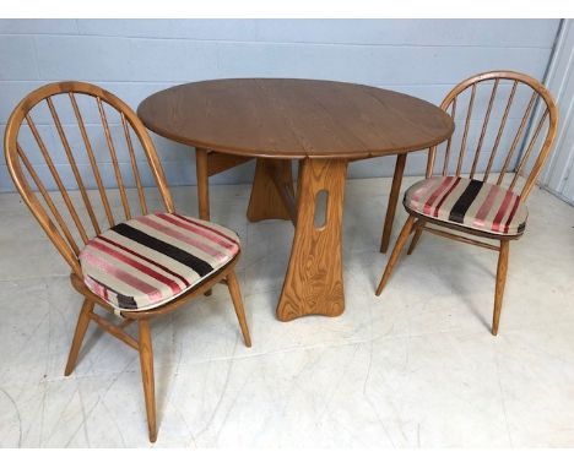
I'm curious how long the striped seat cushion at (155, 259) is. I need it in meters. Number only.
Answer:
0.42
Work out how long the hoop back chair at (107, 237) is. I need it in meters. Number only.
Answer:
1.00
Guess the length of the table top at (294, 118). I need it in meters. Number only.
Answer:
0.95
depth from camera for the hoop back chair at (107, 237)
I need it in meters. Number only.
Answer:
1.75
